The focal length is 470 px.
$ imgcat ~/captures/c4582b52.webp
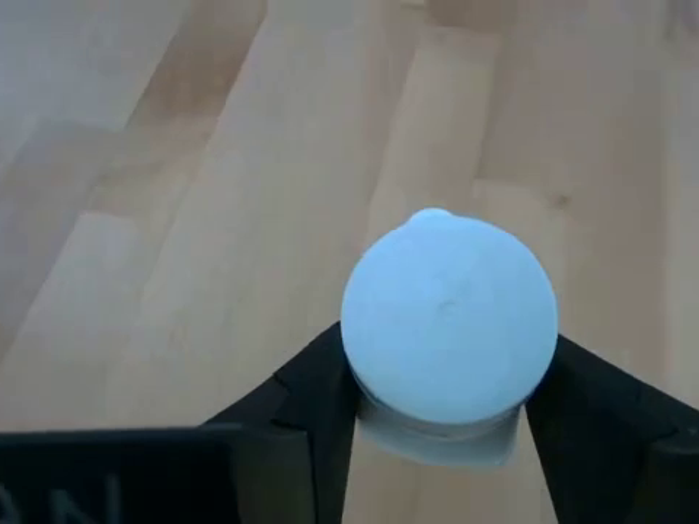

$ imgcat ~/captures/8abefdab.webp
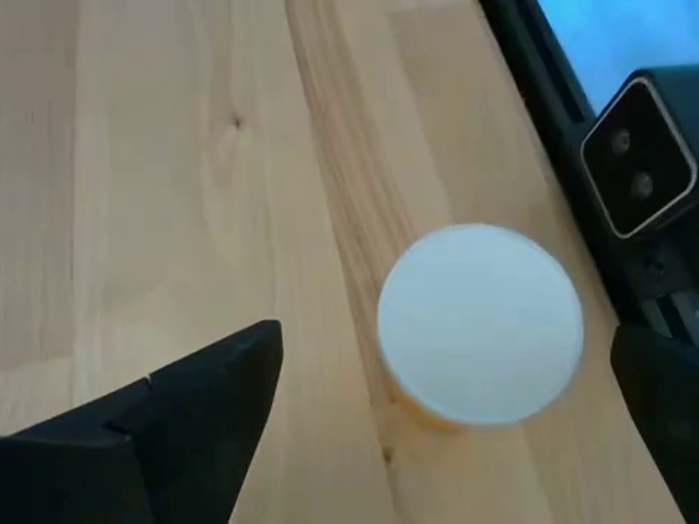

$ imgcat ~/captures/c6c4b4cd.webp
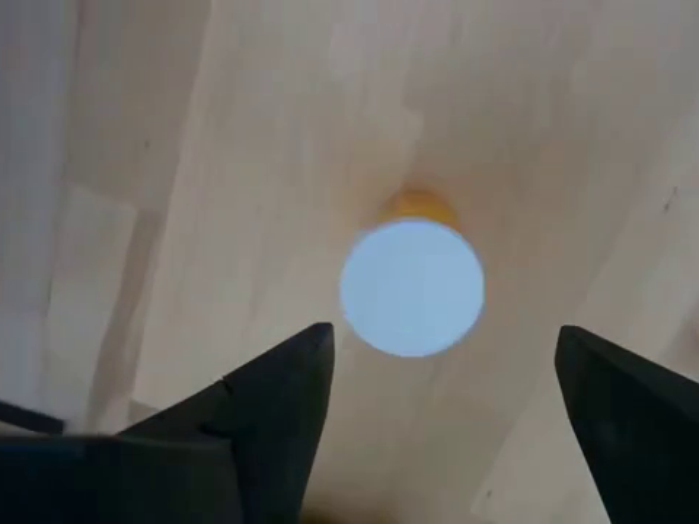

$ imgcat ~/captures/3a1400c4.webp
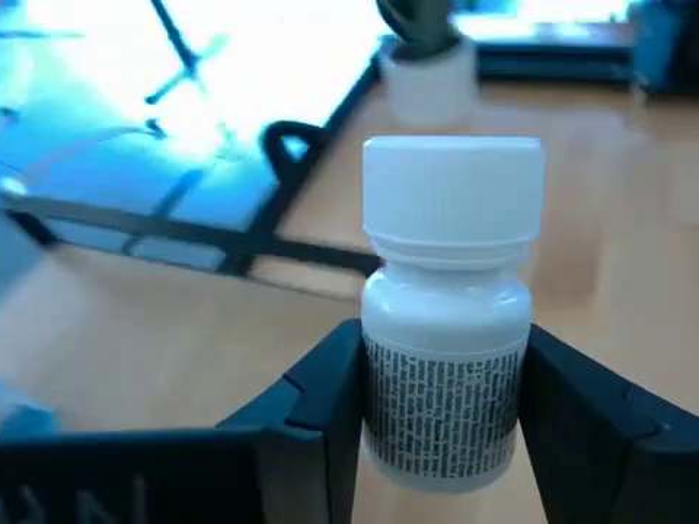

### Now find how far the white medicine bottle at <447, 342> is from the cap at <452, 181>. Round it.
3 cm

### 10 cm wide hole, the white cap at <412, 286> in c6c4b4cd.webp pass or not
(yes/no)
Yes.

